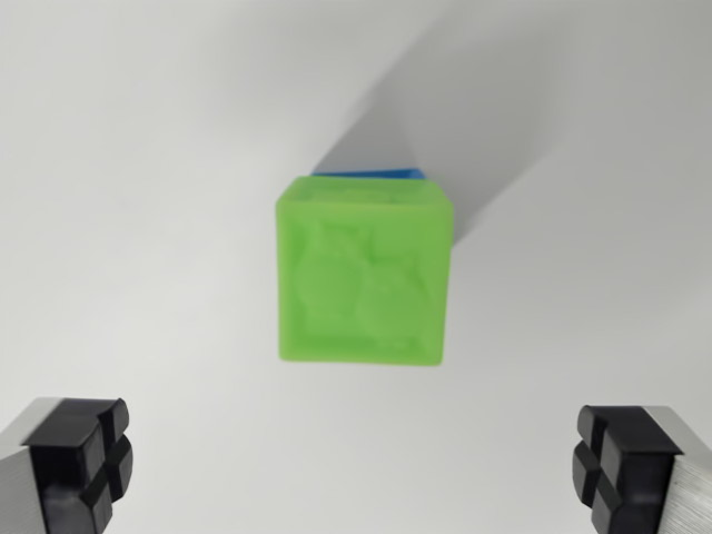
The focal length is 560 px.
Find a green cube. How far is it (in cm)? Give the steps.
Location: (364, 244)
Opposite edges: (278, 267), (447, 273)
Apparent span = √((447 − 278)² + (273 − 267)²) = 169 px
True span ≈ 5.3 cm
Distance = focal length × true span / apparent span = 560 × 5.3 / 169 = 17.6 cm
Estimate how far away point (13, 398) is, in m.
0.307
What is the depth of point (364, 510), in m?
0.328
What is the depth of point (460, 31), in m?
0.252
